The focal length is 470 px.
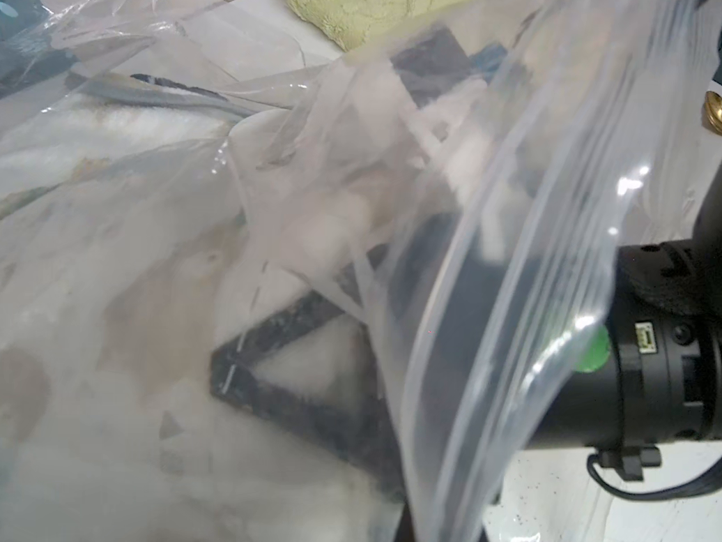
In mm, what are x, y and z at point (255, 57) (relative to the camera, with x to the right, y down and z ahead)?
(-111, -218, 512)

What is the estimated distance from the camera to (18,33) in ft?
1.656

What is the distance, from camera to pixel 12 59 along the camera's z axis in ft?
1.639

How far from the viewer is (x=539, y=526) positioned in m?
0.298

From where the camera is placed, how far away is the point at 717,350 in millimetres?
106

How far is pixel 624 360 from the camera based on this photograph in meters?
0.112

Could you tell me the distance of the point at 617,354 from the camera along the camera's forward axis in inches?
4.48

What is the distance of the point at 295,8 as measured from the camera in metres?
0.515

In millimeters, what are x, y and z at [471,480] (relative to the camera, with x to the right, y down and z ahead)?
(21, 35, 88)

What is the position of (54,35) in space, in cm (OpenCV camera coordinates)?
(-30.6, -22.7, 51.1)

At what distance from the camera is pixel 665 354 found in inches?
4.34

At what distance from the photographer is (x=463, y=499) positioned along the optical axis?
8.4 centimetres
